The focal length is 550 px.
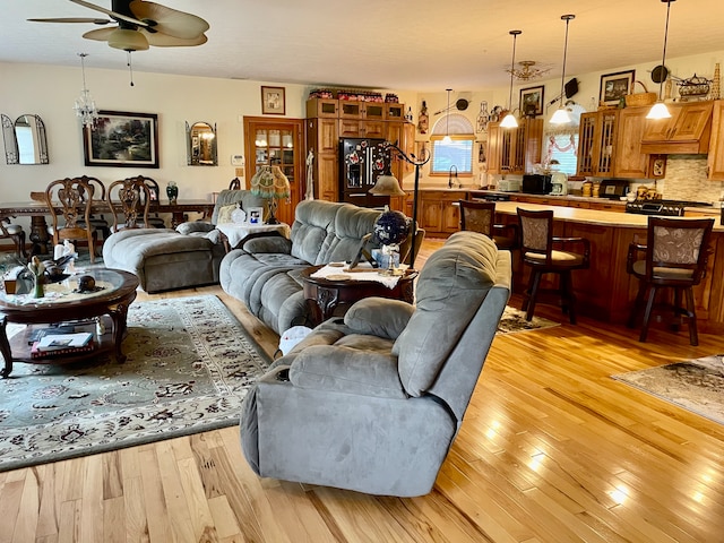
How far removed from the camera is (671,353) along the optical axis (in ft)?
12.9

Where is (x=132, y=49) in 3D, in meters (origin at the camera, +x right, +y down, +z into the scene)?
(-1.51, -1.46, 3.63)

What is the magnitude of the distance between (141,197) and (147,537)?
276 inches

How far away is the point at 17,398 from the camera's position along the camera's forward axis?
3031 millimetres

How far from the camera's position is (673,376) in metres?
3.47

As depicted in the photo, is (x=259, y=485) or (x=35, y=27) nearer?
(x=259, y=485)

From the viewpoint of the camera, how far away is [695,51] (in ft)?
20.8

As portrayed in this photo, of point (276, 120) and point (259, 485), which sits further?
point (276, 120)

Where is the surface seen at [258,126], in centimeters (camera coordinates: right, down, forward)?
(-168, -236, 898)

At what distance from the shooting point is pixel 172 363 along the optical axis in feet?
11.7

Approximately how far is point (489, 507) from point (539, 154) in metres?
7.55

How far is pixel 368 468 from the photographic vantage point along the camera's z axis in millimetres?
2107

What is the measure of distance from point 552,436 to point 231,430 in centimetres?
157

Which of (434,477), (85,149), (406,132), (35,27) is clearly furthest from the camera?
(406,132)

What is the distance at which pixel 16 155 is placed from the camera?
750 centimetres

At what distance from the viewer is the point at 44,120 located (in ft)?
24.9

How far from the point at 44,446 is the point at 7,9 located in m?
3.98

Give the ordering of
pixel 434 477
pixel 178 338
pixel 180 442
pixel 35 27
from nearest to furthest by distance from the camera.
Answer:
1. pixel 434 477
2. pixel 180 442
3. pixel 178 338
4. pixel 35 27

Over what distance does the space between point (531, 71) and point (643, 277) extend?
171 inches

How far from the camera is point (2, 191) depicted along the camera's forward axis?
7.55 metres

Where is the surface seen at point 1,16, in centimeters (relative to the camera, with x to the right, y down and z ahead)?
(-319, -226, 488)

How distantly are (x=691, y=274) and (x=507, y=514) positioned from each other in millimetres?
2787

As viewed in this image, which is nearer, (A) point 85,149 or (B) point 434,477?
(B) point 434,477
